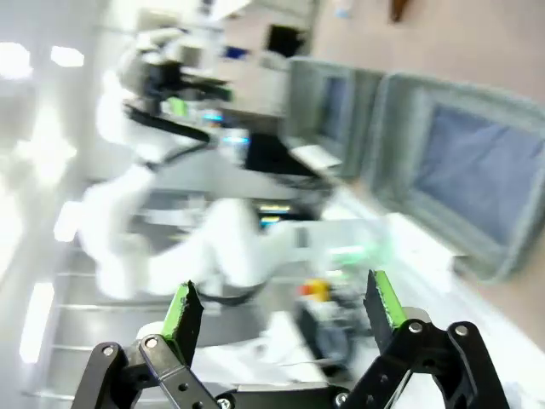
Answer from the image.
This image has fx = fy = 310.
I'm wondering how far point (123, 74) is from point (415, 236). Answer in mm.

555

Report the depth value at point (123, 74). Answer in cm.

47.7

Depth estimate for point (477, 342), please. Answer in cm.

8.0

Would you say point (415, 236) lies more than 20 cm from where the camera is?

yes

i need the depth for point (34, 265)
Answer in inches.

90.5

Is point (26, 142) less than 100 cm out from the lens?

no

